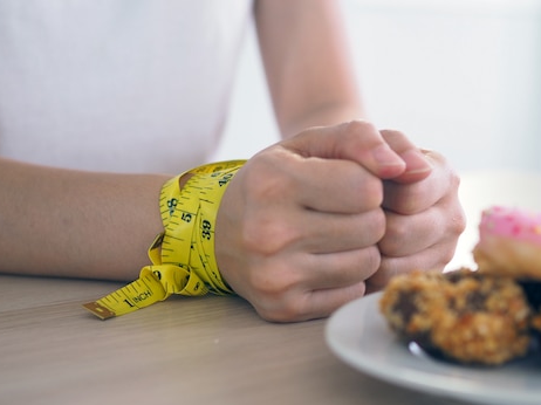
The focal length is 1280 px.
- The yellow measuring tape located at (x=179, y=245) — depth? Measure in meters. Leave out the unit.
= 0.768
